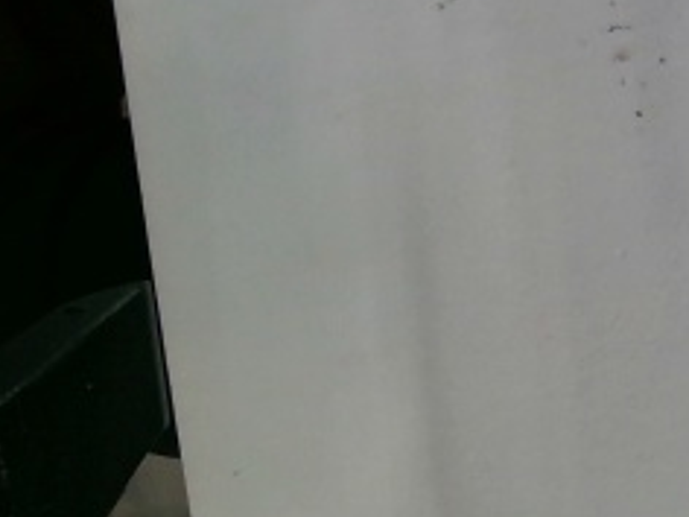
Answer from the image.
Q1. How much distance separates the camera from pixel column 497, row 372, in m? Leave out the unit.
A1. 0.229

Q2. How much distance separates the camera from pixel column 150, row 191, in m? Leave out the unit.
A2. 0.245

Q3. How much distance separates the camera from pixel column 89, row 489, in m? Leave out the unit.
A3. 0.080

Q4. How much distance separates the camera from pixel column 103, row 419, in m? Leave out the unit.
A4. 0.083

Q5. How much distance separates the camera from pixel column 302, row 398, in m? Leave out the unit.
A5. 0.238

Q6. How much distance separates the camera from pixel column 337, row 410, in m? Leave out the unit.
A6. 0.236

